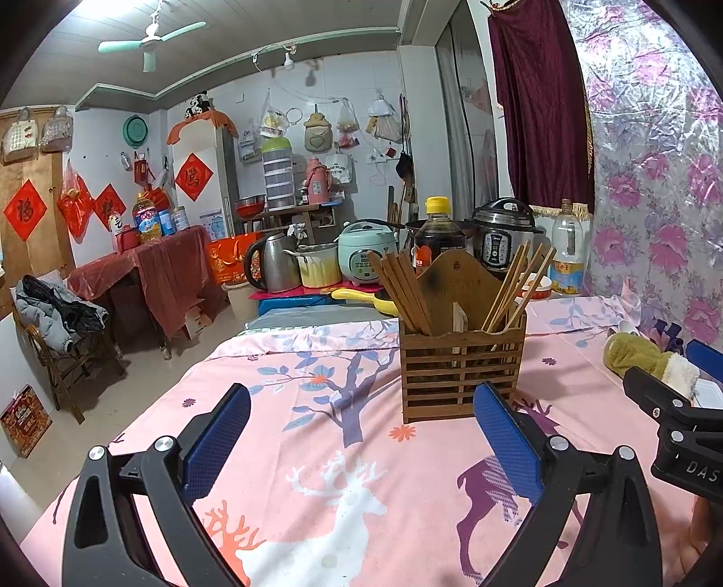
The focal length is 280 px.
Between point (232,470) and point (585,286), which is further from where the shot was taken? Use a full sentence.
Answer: Of point (585,286) and point (232,470), the one sitting further away is point (585,286).
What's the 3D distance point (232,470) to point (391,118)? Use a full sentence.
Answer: The direct distance between point (232,470) and point (391,118) works out to 255.2 cm.
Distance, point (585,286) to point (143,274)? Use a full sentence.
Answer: Taking depth into account, point (585,286) and point (143,274) are 196.7 cm apart.
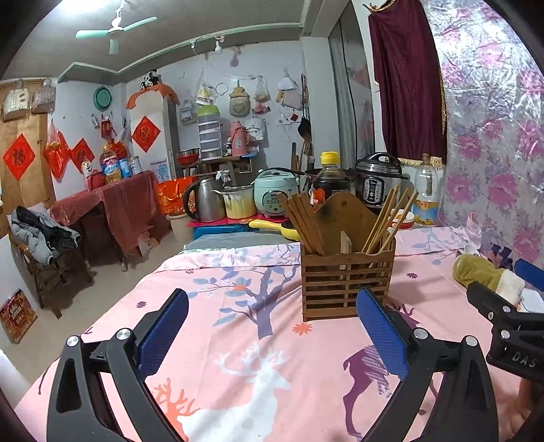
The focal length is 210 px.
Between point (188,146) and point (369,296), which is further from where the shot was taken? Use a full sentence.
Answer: Of point (369,296) and point (188,146), the one sitting further away is point (188,146).
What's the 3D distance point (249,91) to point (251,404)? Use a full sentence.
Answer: The direct distance between point (249,91) and point (251,404) works out to 263.7 cm.
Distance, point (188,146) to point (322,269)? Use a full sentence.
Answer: Taking depth into account, point (188,146) and point (322,269) are 257.0 cm apart.
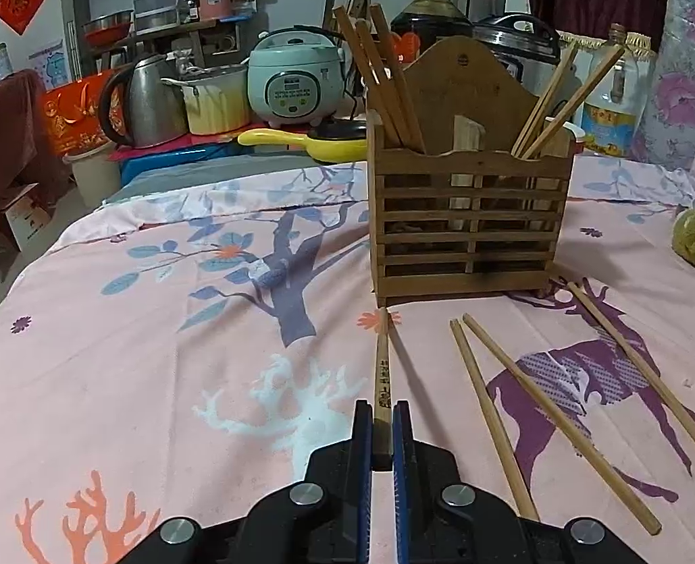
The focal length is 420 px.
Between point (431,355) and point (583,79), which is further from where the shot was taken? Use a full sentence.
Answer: Of point (583,79) and point (431,355), the one sitting further away is point (583,79).
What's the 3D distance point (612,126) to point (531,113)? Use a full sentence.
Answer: The direct distance between point (612,126) and point (531,113) works out to 50.2 cm.
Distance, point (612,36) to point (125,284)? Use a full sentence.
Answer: Taking depth into account, point (612,36) and point (125,284) are 87.1 cm apart.
